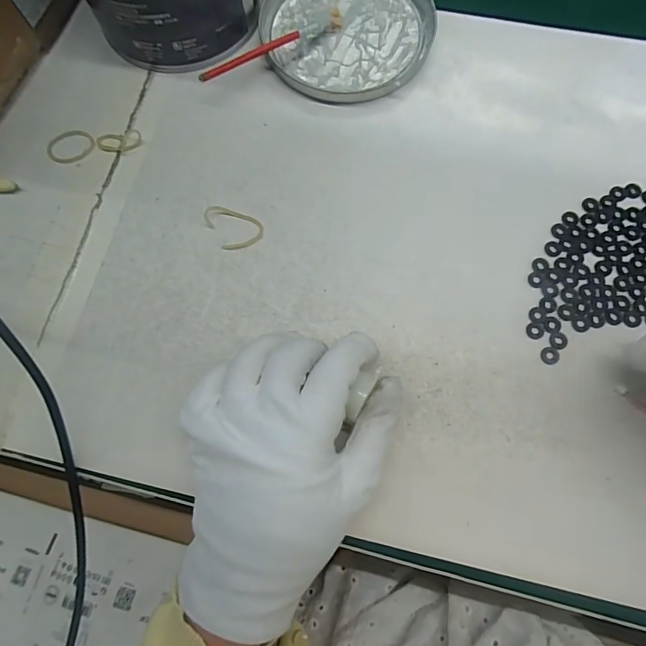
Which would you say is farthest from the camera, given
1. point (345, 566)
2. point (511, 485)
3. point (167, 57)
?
point (345, 566)

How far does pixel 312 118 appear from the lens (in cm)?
30.1

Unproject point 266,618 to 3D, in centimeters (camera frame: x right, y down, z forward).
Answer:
(-2.6, 13.8, 19.4)

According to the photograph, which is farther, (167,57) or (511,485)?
(167,57)

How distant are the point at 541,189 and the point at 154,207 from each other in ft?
0.87

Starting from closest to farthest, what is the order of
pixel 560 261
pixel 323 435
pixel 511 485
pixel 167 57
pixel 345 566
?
pixel 323 435
pixel 511 485
pixel 560 261
pixel 167 57
pixel 345 566

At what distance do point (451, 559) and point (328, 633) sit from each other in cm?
17.9

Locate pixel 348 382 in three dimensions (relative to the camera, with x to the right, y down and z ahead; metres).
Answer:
(0.013, 0.030, 0.210)

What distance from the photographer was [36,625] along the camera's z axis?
352 mm

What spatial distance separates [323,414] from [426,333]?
0.313ft

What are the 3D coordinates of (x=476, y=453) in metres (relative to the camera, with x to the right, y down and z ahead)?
(0.088, 0.075, 0.239)

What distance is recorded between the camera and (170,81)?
31.6 centimetres

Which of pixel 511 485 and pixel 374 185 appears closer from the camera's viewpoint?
pixel 511 485

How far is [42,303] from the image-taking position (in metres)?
0.27

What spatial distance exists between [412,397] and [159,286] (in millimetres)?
176

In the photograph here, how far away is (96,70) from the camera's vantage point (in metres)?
0.32

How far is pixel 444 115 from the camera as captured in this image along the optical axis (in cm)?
30.3

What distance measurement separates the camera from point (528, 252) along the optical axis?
0.889 ft

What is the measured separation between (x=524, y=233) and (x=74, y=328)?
0.30 metres

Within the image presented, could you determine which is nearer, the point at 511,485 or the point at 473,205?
the point at 511,485

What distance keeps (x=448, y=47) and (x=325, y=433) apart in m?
0.30

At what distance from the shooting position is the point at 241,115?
1.002 ft

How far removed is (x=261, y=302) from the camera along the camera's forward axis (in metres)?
0.27
